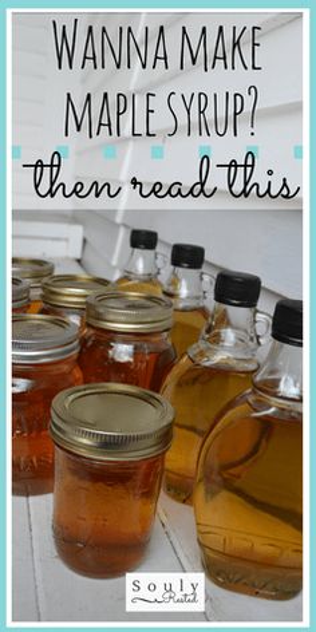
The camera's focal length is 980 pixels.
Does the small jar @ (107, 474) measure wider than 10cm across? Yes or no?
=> no
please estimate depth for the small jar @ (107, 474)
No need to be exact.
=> ~57cm
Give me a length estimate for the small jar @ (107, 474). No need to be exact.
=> ~11cm
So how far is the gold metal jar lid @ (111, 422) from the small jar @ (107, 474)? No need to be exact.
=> ~3cm
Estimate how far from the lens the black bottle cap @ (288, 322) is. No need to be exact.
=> ~55cm
